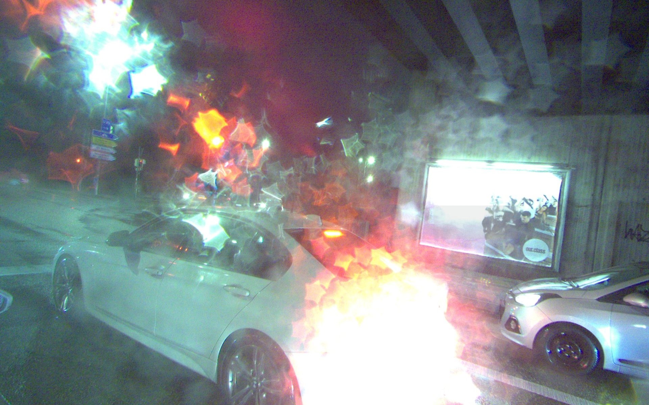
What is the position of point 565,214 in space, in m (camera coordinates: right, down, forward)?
(6.45, 0.07, 8.98)

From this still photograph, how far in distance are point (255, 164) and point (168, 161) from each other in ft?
92.4

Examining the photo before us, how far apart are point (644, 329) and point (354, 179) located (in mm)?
34557

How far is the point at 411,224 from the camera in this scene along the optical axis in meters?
11.1

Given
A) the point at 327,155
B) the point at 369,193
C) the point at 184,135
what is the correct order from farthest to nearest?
the point at 184,135
the point at 327,155
the point at 369,193

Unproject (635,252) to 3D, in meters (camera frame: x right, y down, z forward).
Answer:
(7.75, 0.98, 8.35)

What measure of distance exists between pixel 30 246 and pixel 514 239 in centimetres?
1180

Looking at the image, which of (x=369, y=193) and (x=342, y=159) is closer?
(x=369, y=193)

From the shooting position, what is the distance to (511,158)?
385 inches

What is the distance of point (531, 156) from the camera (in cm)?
955

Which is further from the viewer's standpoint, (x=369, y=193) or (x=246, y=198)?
(x=246, y=198)

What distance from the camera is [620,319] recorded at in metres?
3.71

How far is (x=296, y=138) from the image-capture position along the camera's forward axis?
2866 cm

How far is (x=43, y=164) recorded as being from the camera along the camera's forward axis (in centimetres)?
4443

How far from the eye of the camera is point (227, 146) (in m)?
12.6

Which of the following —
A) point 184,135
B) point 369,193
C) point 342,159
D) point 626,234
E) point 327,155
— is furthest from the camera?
point 184,135

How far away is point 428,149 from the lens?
1096 centimetres

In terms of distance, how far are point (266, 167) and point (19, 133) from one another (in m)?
41.1

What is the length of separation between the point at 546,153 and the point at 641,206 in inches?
96.9

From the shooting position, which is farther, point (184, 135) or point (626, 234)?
point (184, 135)

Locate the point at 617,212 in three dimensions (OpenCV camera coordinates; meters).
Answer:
(7.48, 0.02, 8.55)

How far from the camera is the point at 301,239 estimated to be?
2.71m

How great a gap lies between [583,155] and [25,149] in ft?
222
